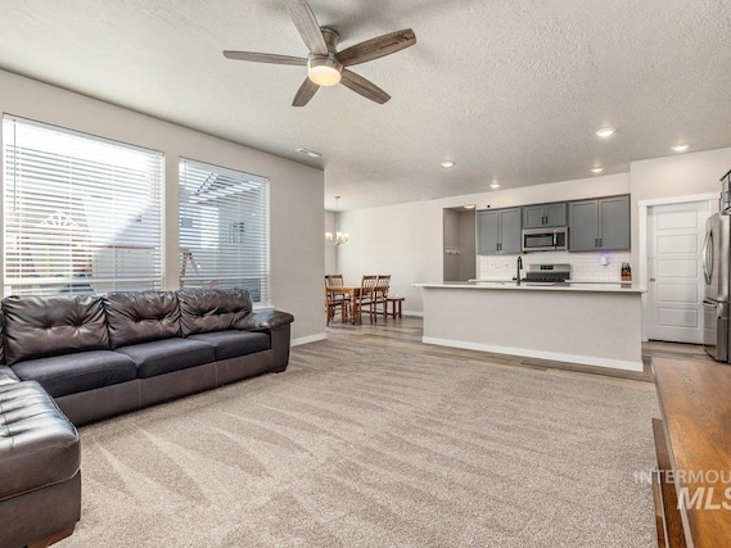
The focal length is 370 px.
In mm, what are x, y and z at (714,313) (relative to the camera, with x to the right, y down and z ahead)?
(4102, 466, 4215)

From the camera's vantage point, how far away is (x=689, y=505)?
76 cm

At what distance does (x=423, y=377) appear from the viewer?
3782mm

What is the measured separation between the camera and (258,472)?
2.08m

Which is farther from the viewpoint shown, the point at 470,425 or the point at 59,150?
the point at 59,150

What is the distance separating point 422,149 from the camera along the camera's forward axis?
499 centimetres

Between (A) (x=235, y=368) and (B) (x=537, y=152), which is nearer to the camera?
(A) (x=235, y=368)

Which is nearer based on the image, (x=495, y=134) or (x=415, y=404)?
(x=415, y=404)

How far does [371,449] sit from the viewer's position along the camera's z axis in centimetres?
230

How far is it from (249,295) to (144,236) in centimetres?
132

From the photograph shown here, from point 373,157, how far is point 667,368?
4.44 metres

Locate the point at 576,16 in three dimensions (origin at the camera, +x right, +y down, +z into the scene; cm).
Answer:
(134, -164, 231)

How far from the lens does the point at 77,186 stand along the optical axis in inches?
141

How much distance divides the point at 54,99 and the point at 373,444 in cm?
395

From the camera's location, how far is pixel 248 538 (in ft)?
5.17

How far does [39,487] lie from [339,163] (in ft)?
16.1

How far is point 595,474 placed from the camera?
1.96m

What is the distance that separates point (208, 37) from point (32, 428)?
8.25ft

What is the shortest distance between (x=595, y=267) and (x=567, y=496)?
5648 mm

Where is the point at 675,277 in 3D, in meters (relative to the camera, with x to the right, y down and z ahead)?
(4.34, 0.05, 5.06)

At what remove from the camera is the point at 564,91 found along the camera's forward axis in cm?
329

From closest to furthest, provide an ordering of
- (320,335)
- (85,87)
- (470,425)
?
(470,425)
(85,87)
(320,335)

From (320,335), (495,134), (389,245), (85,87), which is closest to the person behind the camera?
(85,87)
